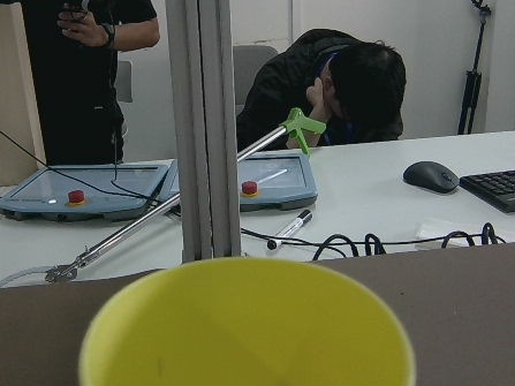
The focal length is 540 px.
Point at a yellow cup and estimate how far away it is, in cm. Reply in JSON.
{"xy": [242, 332], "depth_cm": 16.1}
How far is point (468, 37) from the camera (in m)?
2.571
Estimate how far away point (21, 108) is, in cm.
116.5
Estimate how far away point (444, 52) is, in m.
2.585
